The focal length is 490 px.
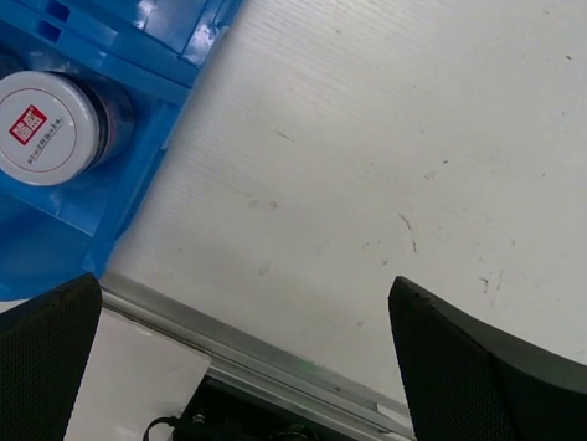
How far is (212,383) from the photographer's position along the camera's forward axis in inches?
15.98

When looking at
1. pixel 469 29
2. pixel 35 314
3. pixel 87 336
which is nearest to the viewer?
pixel 35 314

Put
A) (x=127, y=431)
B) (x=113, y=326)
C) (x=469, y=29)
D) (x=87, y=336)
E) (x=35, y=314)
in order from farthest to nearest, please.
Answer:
(x=127, y=431) > (x=113, y=326) > (x=469, y=29) > (x=87, y=336) > (x=35, y=314)

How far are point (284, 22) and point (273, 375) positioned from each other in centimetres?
27.8

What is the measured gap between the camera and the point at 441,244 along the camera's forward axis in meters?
0.39

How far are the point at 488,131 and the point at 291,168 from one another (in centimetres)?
14.7

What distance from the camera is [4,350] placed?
0.298ft

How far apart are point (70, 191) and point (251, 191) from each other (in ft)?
0.45

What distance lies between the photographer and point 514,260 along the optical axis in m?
0.39

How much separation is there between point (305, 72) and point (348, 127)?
0.05 m

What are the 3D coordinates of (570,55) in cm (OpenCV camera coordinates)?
(19.5, -11.7, 35.6)

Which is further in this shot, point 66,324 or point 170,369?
point 170,369

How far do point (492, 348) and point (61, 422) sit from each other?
0.338ft

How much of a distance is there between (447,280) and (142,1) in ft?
1.01

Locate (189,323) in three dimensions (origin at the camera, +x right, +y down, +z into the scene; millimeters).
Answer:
(-86, 85, 393)

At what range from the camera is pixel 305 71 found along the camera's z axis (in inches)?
13.67

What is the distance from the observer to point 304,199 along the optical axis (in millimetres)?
371

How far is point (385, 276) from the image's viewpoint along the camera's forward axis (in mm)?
392

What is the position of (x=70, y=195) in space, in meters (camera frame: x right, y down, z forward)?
(-0.168, -0.019, 0.356)

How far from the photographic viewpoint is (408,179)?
1.221 ft

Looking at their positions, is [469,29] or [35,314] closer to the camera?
[35,314]

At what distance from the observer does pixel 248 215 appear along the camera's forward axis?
0.37 meters

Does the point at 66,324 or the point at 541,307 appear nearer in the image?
the point at 66,324
